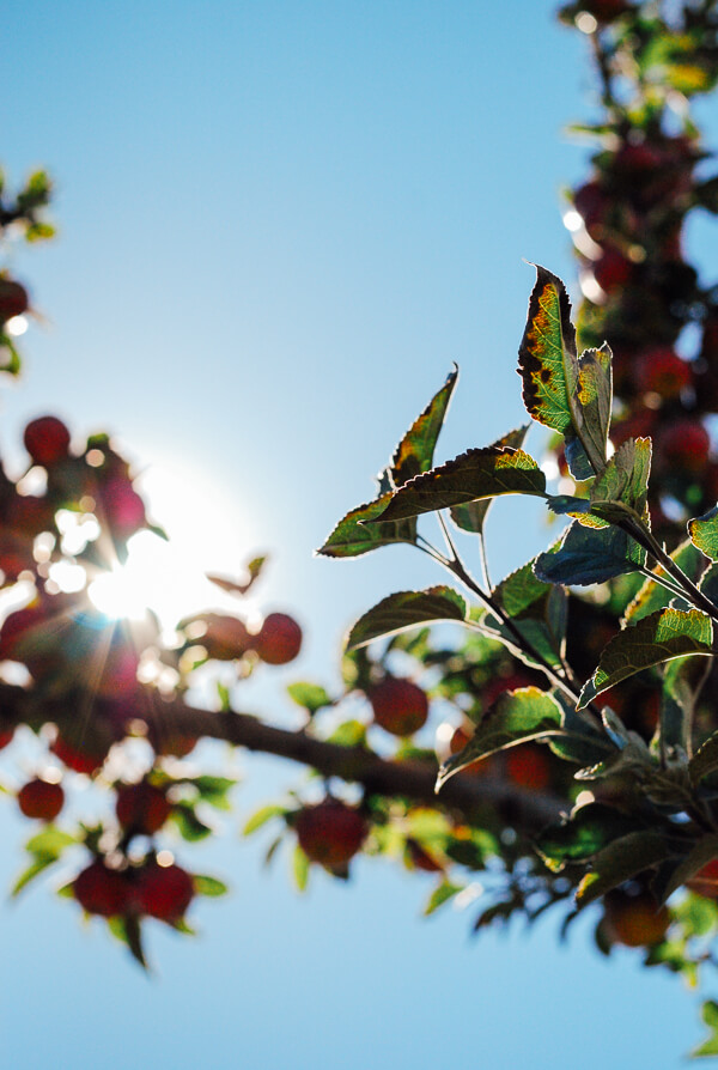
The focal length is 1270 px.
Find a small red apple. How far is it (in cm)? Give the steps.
Location: (330, 832)
Edges: (294, 828), (365, 834)
Size in the image = √((365 − 294)² + (834 − 828)²) = 71 px
Real size ≈ 6.0 cm
Depth = focal length × real size / size in the image = 1270 × 6.0 / 71 = 107.3 cm
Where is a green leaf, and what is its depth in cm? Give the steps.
Location: (467, 482)
Edges: (369, 518), (536, 463)
Size in the image = √((536 − 369)² + (518 − 463)²) = 176 px
Real size ≈ 7.3 cm
Depth = focal length × real size / size in the image = 1270 × 7.3 / 176 = 52.7 cm
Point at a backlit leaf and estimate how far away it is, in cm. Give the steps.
Location: (548, 353)
Edges: (545, 268), (549, 426)
Size in the image = √((549 − 545)² + (426 − 268)²) = 158 px
Real size ≈ 6.6 cm
Depth = focal length × real size / size in the image = 1270 × 6.6 / 158 = 53.1 cm
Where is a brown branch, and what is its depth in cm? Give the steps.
Location: (365, 766)
Edges: (146, 712), (555, 816)
Size in the image = √((555 − 146)² + (816 − 712)²) = 422 px
Real size ≈ 34.2 cm
Depth = focal length × real size / size in the image = 1270 × 34.2 / 422 = 102.9 cm
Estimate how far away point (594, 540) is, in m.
0.557
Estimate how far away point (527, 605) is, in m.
0.705
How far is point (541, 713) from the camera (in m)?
0.675
